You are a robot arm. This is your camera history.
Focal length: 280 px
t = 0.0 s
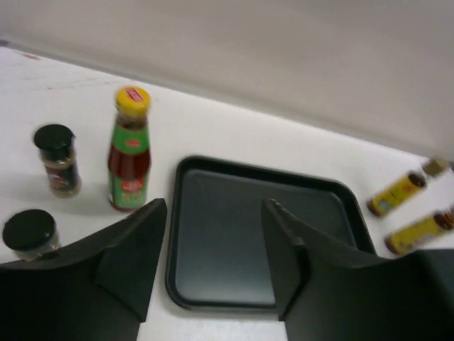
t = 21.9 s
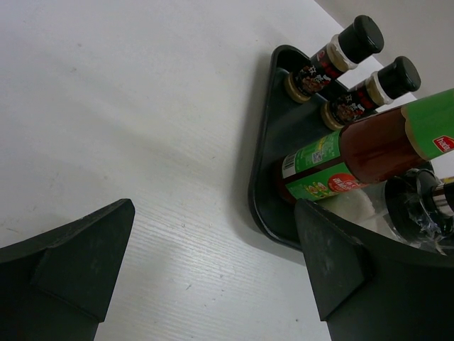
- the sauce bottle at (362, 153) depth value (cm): 20
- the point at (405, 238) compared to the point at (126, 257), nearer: point at (126, 257)
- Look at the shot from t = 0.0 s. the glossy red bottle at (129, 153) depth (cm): 30
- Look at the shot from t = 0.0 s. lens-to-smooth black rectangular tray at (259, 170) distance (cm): 49
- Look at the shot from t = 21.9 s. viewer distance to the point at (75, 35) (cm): 22
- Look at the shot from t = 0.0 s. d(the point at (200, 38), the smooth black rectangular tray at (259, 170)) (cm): 27
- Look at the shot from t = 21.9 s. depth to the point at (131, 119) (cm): 22
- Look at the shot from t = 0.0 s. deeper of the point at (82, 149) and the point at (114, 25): point at (114, 25)
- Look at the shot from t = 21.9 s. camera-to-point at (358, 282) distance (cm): 8
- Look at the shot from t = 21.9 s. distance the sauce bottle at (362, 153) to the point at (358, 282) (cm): 15
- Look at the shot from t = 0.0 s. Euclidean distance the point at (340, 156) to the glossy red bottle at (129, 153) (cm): 49
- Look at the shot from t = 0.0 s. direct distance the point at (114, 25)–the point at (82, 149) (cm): 25
